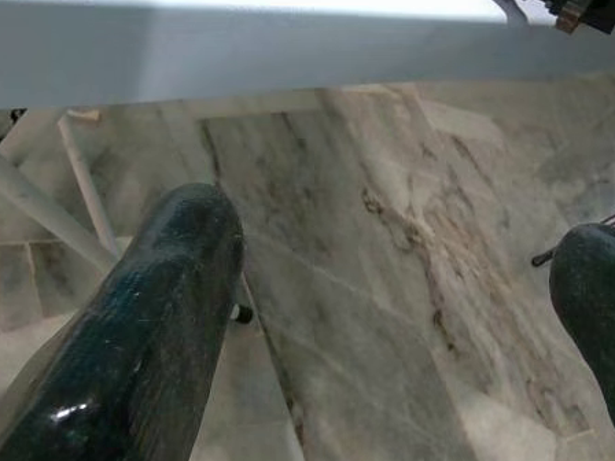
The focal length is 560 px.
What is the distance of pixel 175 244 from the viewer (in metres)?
0.080

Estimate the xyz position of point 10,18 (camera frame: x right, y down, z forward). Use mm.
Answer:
(-74, -53, 145)

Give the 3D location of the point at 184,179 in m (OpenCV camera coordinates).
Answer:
(-0.215, -0.091, 1.012)

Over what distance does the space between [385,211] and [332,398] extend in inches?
16.35

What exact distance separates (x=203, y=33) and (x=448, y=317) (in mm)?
1000

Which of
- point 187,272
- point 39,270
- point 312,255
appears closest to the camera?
point 187,272

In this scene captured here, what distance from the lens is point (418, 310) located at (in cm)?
107.4

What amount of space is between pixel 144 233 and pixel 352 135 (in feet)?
3.885

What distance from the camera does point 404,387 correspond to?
0.982 metres

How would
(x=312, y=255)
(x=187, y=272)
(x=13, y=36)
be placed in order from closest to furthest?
(x=187, y=272)
(x=13, y=36)
(x=312, y=255)

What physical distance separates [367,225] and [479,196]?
0.360m

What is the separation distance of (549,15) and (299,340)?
2.508 feet

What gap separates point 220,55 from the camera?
188 mm

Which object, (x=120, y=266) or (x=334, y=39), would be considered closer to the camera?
(x=120, y=266)

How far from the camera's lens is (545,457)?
1.027 m

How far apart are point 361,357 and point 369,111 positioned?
23.69 inches

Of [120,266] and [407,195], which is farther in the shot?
[407,195]

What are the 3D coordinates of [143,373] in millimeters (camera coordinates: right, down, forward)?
(-18, 15, 63)

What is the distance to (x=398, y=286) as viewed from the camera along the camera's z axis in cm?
108.6

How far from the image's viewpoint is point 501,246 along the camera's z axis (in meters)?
1.267

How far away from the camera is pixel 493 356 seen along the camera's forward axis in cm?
109.7

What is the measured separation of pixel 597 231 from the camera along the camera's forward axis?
0.088 metres

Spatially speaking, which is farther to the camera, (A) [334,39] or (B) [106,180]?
(B) [106,180]
